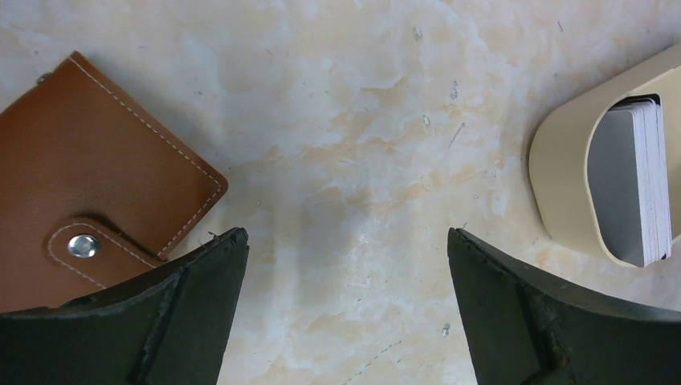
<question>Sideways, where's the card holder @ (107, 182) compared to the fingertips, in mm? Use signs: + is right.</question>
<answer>-91</answer>
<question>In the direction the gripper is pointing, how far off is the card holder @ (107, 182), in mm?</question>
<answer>6</answer>
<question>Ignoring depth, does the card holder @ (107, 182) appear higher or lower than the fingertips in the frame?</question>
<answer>higher</answer>
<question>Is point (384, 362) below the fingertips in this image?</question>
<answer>yes</answer>
